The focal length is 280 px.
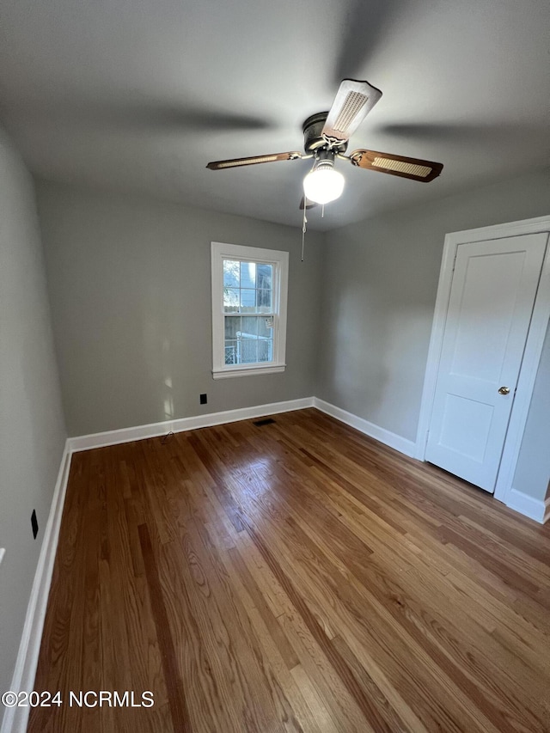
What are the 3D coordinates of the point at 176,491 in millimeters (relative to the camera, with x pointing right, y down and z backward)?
(-793, 1004, -2246)

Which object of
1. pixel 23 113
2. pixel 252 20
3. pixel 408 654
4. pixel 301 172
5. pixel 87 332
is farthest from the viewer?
pixel 87 332

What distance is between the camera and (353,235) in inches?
132

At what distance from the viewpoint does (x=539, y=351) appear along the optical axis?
1.99m

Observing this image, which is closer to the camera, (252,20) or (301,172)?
(252,20)

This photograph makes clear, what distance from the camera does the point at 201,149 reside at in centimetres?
180

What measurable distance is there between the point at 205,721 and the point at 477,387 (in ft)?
8.61

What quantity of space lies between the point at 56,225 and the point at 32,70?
4.92 ft

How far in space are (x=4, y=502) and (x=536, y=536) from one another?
10.0 ft

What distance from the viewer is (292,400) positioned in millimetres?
4047

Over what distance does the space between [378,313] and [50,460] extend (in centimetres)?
324

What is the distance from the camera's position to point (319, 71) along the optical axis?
3.89 ft

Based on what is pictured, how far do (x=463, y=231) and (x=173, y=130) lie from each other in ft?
7.56

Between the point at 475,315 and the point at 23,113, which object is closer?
the point at 23,113

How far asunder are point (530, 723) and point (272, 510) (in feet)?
4.72

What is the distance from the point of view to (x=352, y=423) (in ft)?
11.6

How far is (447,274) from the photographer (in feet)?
8.13

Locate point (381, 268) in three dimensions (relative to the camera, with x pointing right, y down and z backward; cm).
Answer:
(117, -107, -306)

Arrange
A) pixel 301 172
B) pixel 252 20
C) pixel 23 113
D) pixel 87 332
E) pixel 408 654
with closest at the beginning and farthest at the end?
pixel 252 20 → pixel 408 654 → pixel 23 113 → pixel 301 172 → pixel 87 332

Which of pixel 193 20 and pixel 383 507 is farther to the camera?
pixel 383 507

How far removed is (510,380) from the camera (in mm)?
2146

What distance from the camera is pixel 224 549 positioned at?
1718 millimetres

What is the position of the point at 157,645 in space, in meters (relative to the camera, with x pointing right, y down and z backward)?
(-0.51, 1.22, -1.22)
